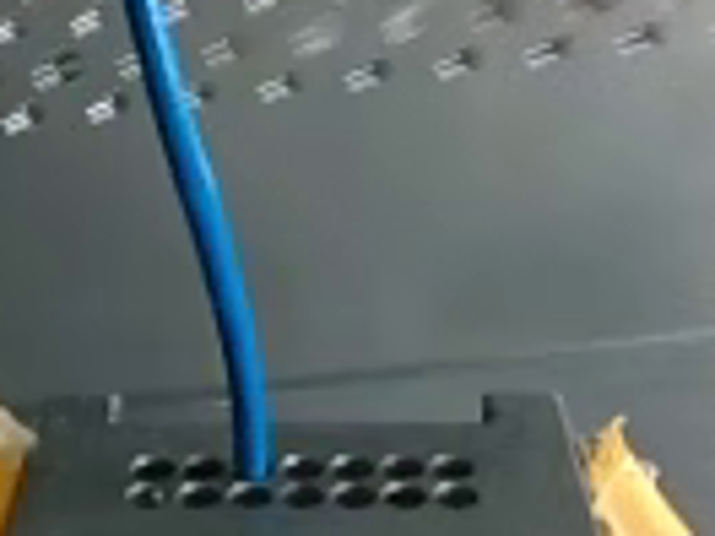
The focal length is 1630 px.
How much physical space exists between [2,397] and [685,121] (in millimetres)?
169

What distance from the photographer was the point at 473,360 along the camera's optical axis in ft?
1.23

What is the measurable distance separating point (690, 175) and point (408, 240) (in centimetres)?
6.4

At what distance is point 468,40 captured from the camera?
14.24 inches

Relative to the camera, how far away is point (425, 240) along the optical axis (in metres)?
0.37

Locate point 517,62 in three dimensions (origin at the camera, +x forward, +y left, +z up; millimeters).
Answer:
(362, -35, 45)

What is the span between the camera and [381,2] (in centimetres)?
36.1

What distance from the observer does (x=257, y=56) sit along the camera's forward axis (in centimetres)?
36.4

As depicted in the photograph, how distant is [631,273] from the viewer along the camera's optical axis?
14.57 inches

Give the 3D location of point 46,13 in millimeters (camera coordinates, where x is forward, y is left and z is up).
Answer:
(363, 70, 57)

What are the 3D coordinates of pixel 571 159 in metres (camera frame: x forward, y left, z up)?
(0.366, -0.048, 0.024)

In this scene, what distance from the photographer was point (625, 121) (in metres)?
0.36

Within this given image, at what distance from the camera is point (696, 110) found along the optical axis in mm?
363

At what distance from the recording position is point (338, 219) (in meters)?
0.37
